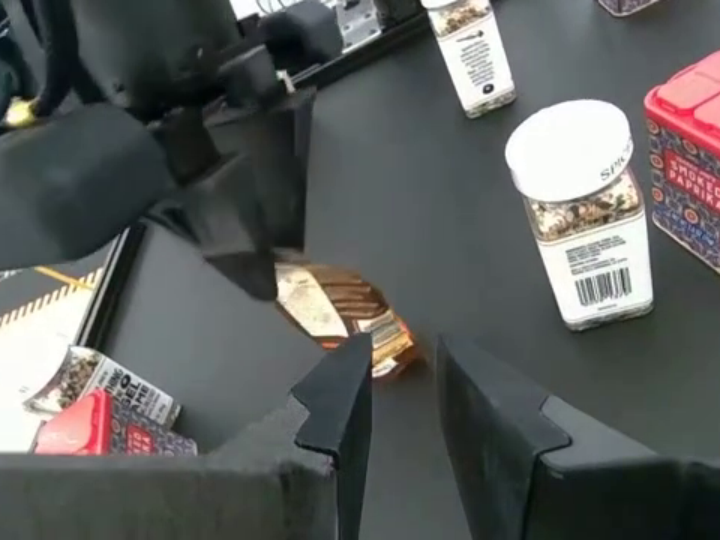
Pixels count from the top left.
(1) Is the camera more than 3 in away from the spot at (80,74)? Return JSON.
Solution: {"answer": true}
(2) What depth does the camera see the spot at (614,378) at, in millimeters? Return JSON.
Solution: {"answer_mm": 226}
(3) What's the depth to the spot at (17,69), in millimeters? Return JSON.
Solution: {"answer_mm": 165}
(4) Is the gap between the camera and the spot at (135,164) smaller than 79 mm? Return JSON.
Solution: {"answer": false}
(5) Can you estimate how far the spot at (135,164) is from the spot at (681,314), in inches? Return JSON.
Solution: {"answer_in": 9}
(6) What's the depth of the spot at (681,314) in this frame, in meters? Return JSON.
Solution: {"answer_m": 0.23}
